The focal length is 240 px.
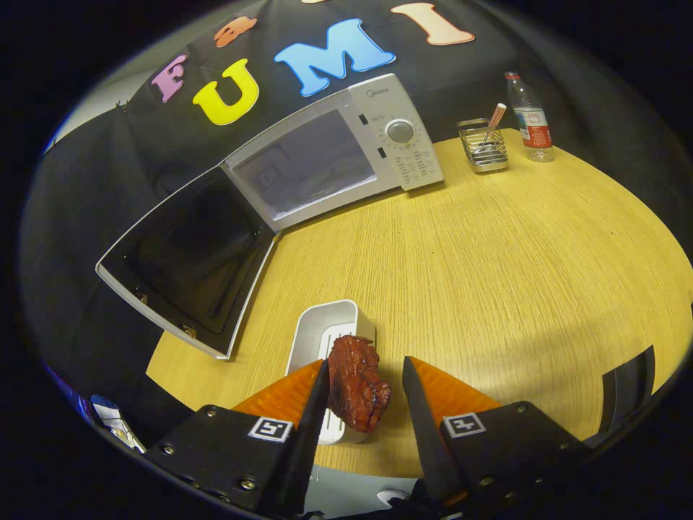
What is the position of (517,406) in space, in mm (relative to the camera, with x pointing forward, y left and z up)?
(56, -67, -67)

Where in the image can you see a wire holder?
(484,144)

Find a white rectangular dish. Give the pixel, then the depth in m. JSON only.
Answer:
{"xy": [322, 336], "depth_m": 0.246}

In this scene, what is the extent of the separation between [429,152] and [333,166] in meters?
0.19

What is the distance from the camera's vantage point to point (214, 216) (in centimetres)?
37.1

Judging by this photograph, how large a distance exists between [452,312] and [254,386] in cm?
26.0

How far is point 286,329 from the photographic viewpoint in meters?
0.30

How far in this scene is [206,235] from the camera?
0.34m

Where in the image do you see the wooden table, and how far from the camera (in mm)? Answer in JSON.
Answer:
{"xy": [509, 275], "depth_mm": 195}

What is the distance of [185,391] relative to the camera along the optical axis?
294mm

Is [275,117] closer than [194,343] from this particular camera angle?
No

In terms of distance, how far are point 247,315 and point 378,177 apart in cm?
36.0

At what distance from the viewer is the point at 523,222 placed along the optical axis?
229 millimetres

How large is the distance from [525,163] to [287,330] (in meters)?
0.52

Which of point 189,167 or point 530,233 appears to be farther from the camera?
point 189,167

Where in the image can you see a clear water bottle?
[530, 119]

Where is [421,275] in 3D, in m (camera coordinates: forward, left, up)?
(0.259, -0.085, -0.020)

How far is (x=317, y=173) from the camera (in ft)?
1.45

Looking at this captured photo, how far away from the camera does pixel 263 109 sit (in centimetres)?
65.2

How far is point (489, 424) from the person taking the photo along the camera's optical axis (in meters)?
0.05

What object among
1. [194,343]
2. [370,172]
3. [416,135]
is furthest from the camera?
[370,172]

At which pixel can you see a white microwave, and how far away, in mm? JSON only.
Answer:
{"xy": [395, 138], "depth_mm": 312}
